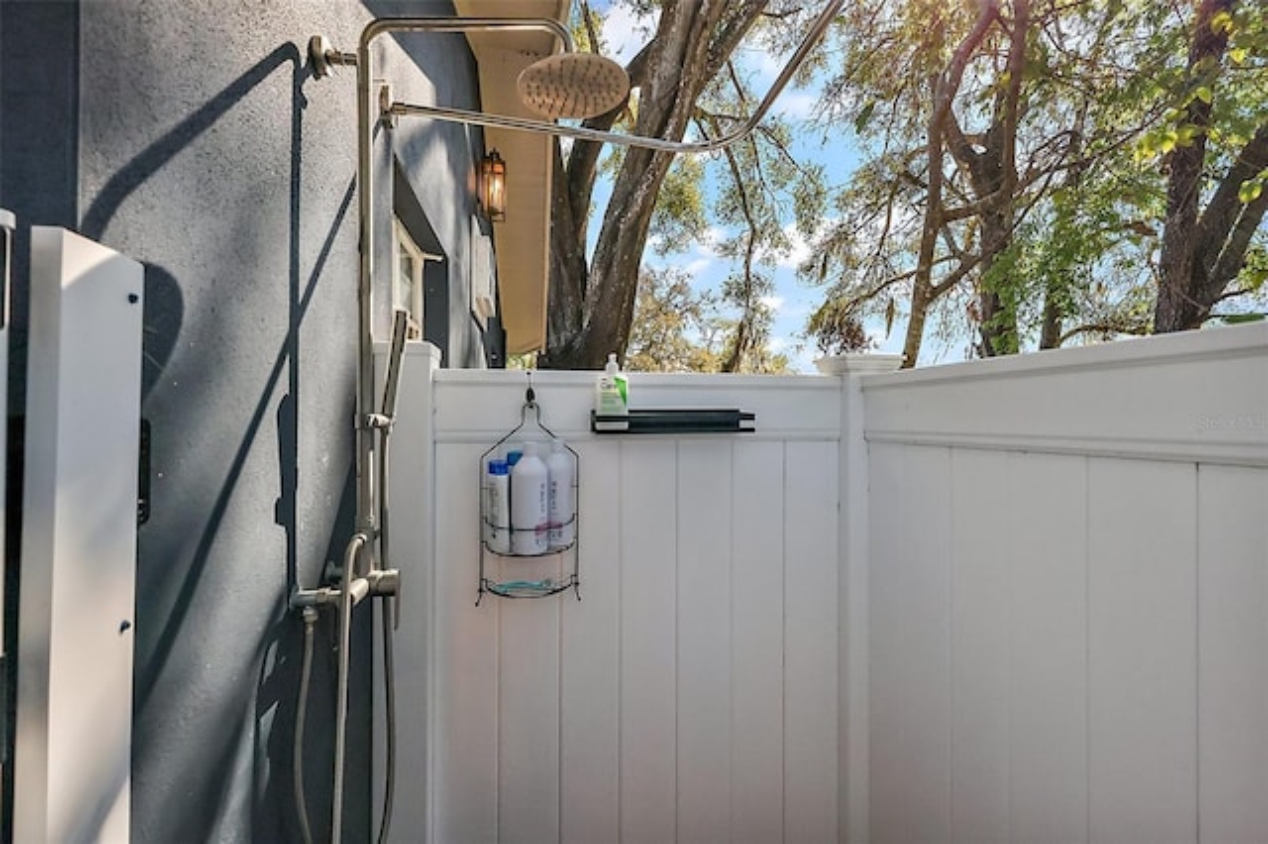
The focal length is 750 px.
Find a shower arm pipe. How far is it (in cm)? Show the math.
Pixel: (369, 232)
Endpoints: (365, 565), (428, 18)
Size in pixels = sqrt((428 - 365)^2 + (565 - 18)^2) = 551 px
Physical size ≈ 99.1 cm
Distance = focal length * physical size / size in pixels = 750 * 99.1 / 551 = 134.9 cm
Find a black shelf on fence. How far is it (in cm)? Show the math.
Pixel: (676, 421)
Endpoints: (591, 422), (755, 421)
Size in pixels = sqrt((755 - 591)^2 + (422 - 421)^2) = 164 px
Physical size ≈ 37.1 cm
Distance = focal length * physical size / size in pixels = 750 * 37.1 / 164 = 169.7 cm
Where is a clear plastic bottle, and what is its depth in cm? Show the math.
Pixel: (561, 496)
Endpoints: (559, 440), (561, 547)
Size in pixels = sqrt((561 - 559)^2 + (547 - 440)^2) = 107 px
Physical size ≈ 23.0 cm
Distance = focal length * physical size / size in pixels = 750 * 23.0 / 107 = 161.2 cm
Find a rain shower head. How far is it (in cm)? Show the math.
Pixel: (573, 86)
Endpoints: (516, 86), (629, 84)
Size in pixels = sqrt((629 - 516)^2 + (86 - 84)^2) = 113 px
Physical size ≈ 19.7 cm
Distance = focal length * physical size / size in pixels = 750 * 19.7 / 113 = 130.8 cm
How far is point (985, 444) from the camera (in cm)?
141.3
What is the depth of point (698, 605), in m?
1.753
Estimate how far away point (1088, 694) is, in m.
1.205
